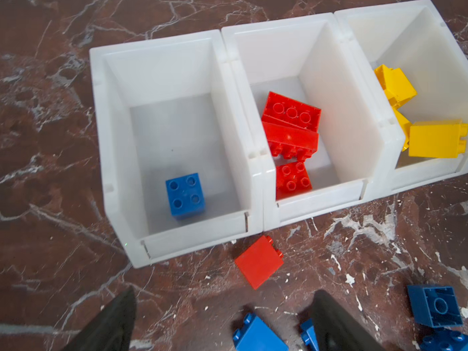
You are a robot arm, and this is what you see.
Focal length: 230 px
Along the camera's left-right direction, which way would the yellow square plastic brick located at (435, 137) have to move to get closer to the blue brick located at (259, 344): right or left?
left
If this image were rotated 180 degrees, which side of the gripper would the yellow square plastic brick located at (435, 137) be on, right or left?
left
